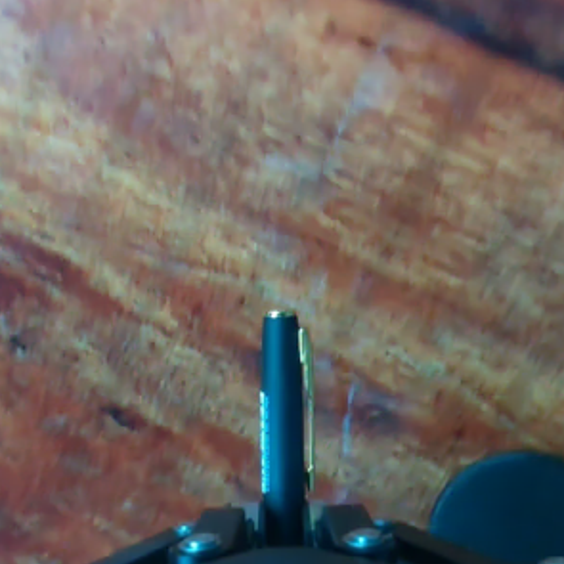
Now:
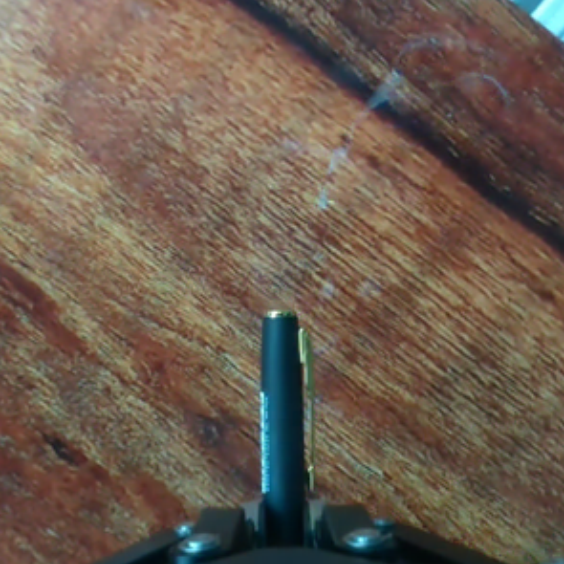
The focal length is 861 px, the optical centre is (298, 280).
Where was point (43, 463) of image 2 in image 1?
[105, 435]
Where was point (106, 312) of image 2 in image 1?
[133, 266]
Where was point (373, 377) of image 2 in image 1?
[414, 269]
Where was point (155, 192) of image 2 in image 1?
[155, 127]
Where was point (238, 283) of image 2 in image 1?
[257, 203]
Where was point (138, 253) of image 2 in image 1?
[152, 196]
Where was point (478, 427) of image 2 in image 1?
[532, 295]
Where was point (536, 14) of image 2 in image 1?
out of view
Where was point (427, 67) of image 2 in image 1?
out of view
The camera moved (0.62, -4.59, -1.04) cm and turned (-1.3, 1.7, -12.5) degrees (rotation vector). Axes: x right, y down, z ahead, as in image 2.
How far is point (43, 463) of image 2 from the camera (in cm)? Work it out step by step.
Match in image 1: (105, 435)
Lens distortion: small
Without the rotation = (105, 435) rotated by (1.3, -1.7, 12.5) degrees = (52, 368)
Parallax in y = 368 - 463 = -95 px
Pixels from centre = 368 - 280 = 88 px
Depth = (focal length * move down - pixels from centre * move ahead) / parallax = (861 * (-4.59) - 88 * (-1.04)) / (-95) = (-3951.99 - (-91.52)) / (-95) = -3860.47 / (-95) = 40.6 cm
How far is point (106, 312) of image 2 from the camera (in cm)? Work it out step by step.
Match in image 1: (133, 266)
Lens distortion: small
Without the rotation = (133, 266) rotated by (1.3, -1.7, 12.5) degrees = (116, 208)
Parallax in y = 208 - 312 = -104 px
Pixels from centre = 208 - 280 = -72 px
Depth = (focal length * move down - pixels from centre * move ahead) / parallax = (861 * (-4.59) - (-72) * (-1.04)) / (-104) = (-3951.99 - 74.88) / (-104) = -4026.87 / (-104) = 38.7 cm
